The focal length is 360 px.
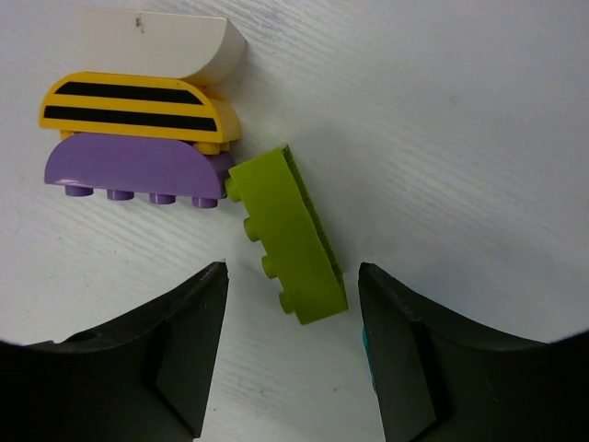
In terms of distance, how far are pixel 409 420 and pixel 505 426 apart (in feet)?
0.117

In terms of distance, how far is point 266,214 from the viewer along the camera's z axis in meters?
0.125

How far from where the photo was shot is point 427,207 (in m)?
0.151

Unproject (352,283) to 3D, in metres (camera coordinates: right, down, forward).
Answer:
(0.027, 0.028, 0.162)

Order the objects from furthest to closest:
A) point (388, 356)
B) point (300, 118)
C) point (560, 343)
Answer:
point (300, 118) → point (388, 356) → point (560, 343)

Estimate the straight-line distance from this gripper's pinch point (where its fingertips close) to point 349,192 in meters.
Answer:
0.040

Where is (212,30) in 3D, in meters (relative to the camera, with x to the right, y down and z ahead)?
(-0.024, -0.058, 0.110)

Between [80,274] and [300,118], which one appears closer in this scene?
[300,118]

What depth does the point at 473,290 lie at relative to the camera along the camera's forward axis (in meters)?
0.159

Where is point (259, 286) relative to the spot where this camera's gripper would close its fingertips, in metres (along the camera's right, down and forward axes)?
(-0.015, 0.010, 0.016)

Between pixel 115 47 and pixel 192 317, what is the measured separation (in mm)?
87

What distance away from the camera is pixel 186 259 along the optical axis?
163 mm

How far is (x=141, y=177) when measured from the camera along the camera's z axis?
0.123 metres

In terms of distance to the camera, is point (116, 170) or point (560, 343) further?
point (116, 170)

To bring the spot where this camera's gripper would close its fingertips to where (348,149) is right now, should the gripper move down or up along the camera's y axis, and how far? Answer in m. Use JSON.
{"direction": "up", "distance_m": 0.049}

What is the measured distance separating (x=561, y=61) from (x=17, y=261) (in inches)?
9.69

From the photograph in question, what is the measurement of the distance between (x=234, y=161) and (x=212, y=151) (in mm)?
22

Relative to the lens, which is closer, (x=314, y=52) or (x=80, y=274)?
(x=314, y=52)

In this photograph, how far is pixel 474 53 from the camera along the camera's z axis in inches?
5.32

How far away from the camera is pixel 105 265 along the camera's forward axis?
0.547ft

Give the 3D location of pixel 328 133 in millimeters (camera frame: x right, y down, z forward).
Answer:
(15, -35, 146)

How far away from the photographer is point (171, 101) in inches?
4.58

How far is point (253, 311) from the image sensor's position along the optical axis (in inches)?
6.62

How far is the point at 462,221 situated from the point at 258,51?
108 mm

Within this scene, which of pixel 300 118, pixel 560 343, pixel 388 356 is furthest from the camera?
pixel 300 118

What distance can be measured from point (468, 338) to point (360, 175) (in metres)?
0.089

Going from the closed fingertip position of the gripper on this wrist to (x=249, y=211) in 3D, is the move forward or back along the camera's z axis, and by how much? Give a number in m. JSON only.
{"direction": "back", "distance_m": 0.024}
